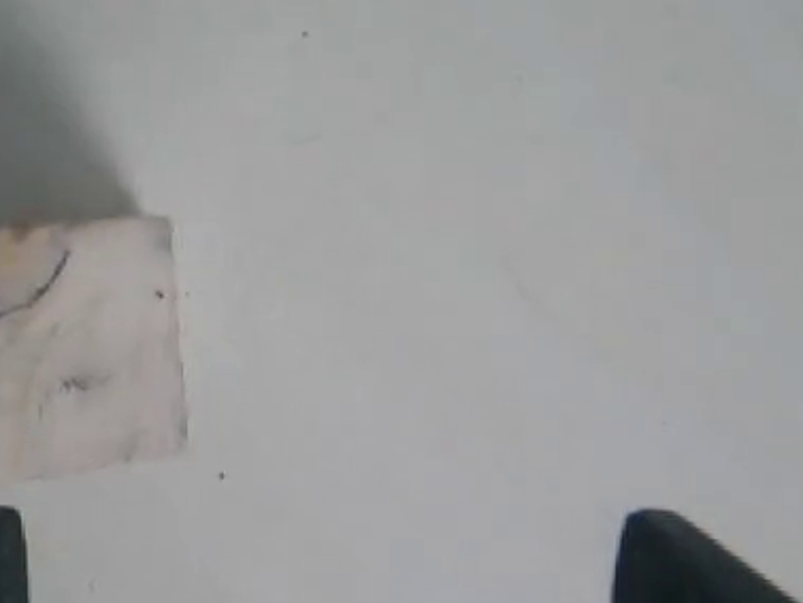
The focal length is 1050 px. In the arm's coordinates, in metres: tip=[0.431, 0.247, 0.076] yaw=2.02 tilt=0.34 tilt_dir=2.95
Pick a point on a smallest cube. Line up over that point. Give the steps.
Smallest cube: pixel (52, 350)
Going straight down, the gripper lands at: (209, 406)
Offset right in the picture ≈ -0.030 m
Offset up in the picture ≈ 0.017 m
Picture right, in the arm's axes = (cos(yaw), sin(yaw)) = (cos(2.02), sin(2.02)) = (-0.434, 0.901)
Picture up, in the arm's axes = (-sin(yaw), cos(yaw)) = (-0.901, -0.434)
Move = offset right · picture right + offset up · picture up = -0.030 · (-0.434, 0.901) + 0.017 · (-0.901, -0.434) = (-0.002, -0.034) m
Goal = tip + move = (0.431, 0.247) + (-0.002, -0.034) = (0.429, 0.213) m
Length of the move = √((-0.002)² + (-0.034)²) = 0.034 m
Already lined up (within 0.02 m)? 0.034 ≥ 0.02, so no
